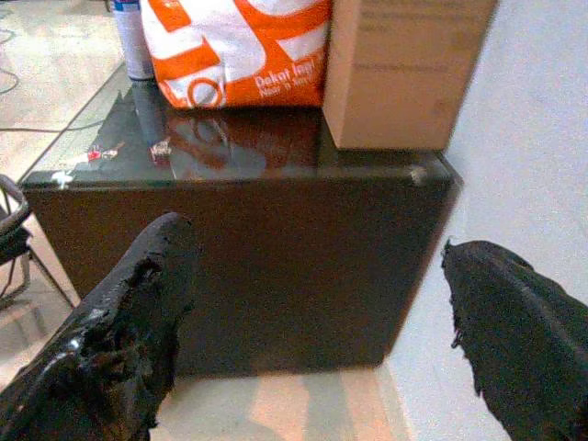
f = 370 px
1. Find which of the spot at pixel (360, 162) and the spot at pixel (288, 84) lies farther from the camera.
the spot at pixel (288, 84)
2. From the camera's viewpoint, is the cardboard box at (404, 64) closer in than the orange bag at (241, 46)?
yes
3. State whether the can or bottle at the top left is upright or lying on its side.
upright
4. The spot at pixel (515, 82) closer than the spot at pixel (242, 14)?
yes
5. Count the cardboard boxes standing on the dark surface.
There is one cardboard box.
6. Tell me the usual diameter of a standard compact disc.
A standard compact disc is 12 centimetres across.
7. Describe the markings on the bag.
It has large white shapes on an orange background, with small white lettering near the bottom.
